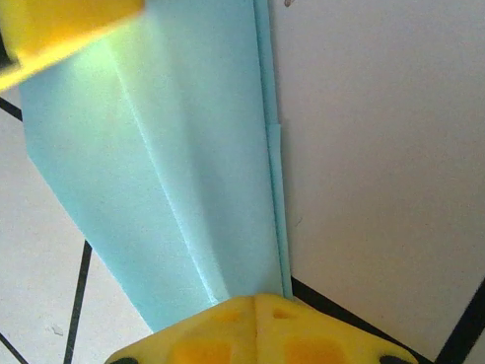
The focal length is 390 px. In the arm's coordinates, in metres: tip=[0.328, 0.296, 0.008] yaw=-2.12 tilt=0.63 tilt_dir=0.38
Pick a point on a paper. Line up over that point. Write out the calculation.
Paper: pixel (169, 129)
Going straight down, the gripper lands at: (258, 314)
Error right in the image ≈ -0.024 m
Error up in the image ≈ 0.044 m
Image right, in the arm's axes = (cos(yaw), sin(yaw)) = (cos(-2.12), sin(-2.12)) = (-0.522, -0.853)
Image up, in the arm's axes = (-sin(yaw), cos(yaw)) = (0.853, -0.522)
Move = error right × image right + error up × image up = -0.024 × (-0.522, -0.853) + 0.044 × (0.853, -0.522) = (0.050, -0.002) m
New position = tip + move = (0.328, 0.296) + (0.050, -0.002) = (0.378, 0.294) m
Distance to move = √(0.050² + (-0.002)²) = 0.050 m
Lined up before moving (within 0.02 m)? 0.050 ≥ 0.02, so no
